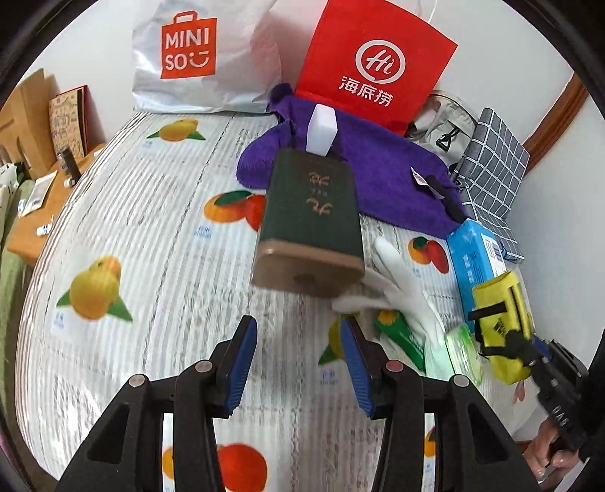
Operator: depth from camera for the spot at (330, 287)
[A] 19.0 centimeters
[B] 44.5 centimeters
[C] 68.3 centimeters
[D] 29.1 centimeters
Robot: A
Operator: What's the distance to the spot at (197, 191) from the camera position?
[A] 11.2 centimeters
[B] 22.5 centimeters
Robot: B
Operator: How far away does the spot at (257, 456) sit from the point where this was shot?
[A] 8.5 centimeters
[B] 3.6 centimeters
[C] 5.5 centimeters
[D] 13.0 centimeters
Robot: D
